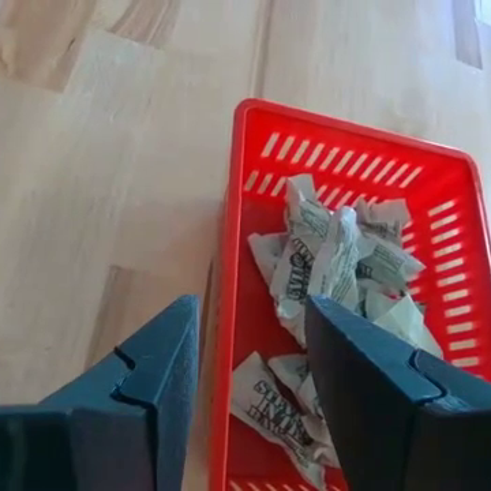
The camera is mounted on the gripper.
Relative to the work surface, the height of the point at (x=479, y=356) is 4.6 centimetres.
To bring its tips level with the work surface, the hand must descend 8.7 centimetres.
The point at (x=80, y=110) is 0.0 centimetres above the work surface.
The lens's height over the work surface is 18.9 centimetres.
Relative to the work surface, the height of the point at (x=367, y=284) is 1.7 centimetres.
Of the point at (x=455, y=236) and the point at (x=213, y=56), the point at (x=213, y=56) is lower.
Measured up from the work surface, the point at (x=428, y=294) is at 2.6 centimetres.
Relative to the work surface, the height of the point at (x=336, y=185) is 2.4 centimetres.
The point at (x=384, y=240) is 2.5 centimetres above the work surface.
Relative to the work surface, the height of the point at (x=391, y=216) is 2.5 centimetres.
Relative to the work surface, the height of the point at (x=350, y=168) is 3.6 centimetres.
